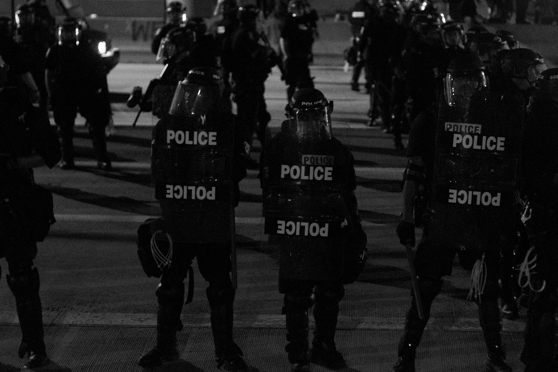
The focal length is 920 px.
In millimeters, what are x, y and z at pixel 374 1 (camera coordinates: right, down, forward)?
(1985, -3863, 19079)

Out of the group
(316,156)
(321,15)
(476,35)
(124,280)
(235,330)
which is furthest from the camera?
(321,15)

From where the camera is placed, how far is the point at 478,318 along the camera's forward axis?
6.12m

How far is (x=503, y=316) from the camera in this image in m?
6.23

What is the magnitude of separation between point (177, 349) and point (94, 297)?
4.30 feet

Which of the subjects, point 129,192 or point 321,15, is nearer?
point 129,192

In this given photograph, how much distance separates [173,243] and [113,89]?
13.8 meters

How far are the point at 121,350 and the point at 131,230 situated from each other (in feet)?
10.1

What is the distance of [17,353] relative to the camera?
564 cm

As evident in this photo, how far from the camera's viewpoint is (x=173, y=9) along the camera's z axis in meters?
14.1

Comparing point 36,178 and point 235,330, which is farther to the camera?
point 36,178

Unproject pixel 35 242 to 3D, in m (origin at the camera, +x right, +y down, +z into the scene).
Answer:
(-1.44, 0.33, 5.48)

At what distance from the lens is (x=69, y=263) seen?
25.0 feet

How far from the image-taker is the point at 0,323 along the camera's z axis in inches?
242

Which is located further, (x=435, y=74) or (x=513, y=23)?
(x=513, y=23)

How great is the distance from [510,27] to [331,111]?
21379 mm

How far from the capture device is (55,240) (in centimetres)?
831

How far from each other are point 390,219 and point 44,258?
3323mm

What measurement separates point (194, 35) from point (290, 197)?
566 centimetres

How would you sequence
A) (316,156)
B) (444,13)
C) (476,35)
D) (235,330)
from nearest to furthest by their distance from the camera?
(316,156) → (235,330) → (476,35) → (444,13)

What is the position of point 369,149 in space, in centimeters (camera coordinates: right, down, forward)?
(124, -50, 1255)

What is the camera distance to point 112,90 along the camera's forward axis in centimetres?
1859

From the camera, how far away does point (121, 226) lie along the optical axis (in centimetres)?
881
